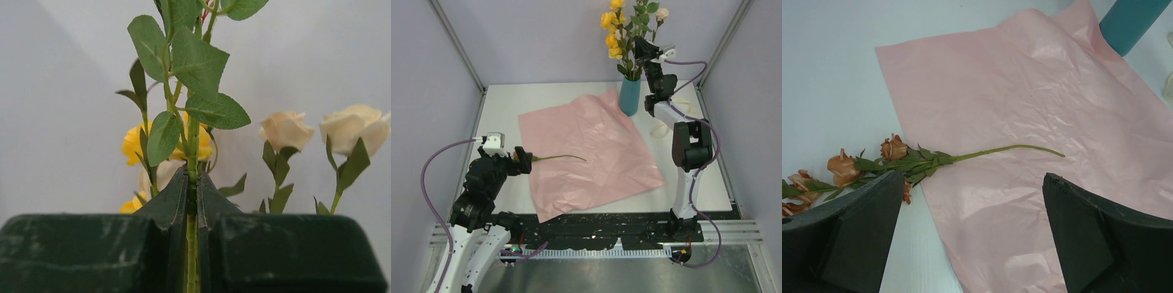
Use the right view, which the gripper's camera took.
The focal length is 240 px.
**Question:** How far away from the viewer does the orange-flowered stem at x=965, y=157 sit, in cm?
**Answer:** 40.7 centimetres

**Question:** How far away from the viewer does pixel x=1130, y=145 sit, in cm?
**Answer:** 47.6 centimetres

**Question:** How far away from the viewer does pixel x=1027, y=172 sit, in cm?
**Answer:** 41.6 centimetres

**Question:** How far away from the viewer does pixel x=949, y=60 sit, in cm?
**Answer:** 48.9 centimetres

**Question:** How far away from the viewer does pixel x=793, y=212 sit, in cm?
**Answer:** 30.8 centimetres

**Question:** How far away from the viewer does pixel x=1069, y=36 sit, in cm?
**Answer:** 56.5 centimetres

